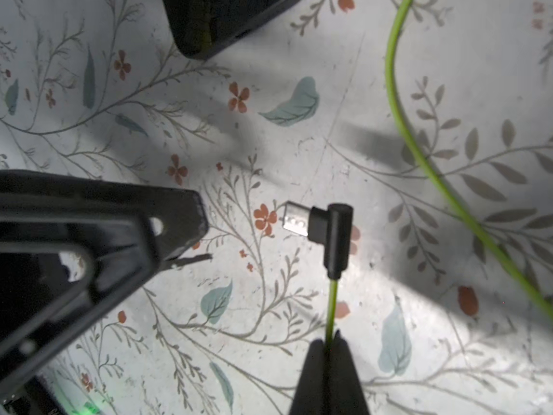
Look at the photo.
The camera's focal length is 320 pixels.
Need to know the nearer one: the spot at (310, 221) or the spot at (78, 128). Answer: It looks like the spot at (310, 221) is nearer.
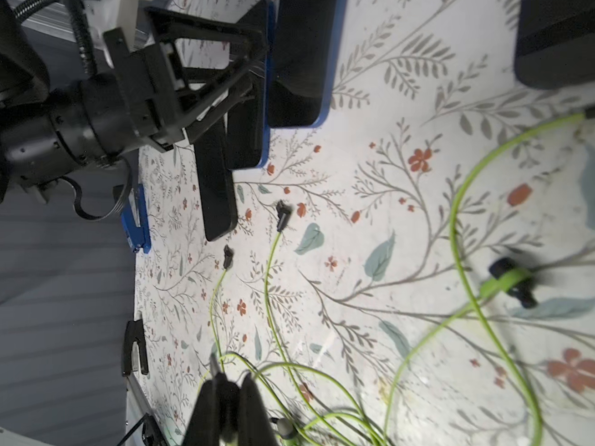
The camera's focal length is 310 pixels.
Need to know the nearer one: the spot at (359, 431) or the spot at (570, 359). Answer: It looks like the spot at (570, 359) is nearer.
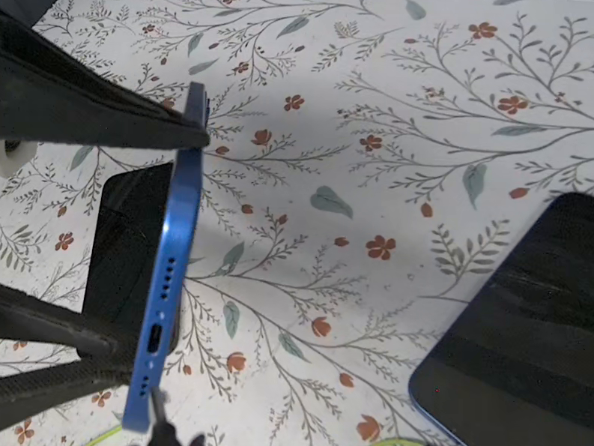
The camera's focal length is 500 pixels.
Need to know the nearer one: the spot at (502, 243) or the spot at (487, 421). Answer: It looks like the spot at (487, 421) is nearer.
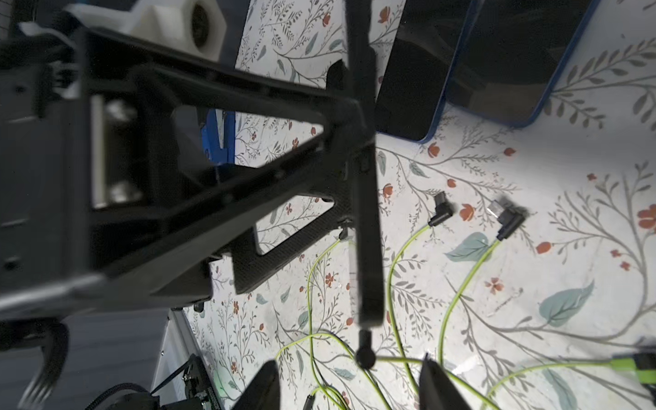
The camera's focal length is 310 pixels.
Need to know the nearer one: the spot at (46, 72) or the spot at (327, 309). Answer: It looks like the spot at (46, 72) is nearer.
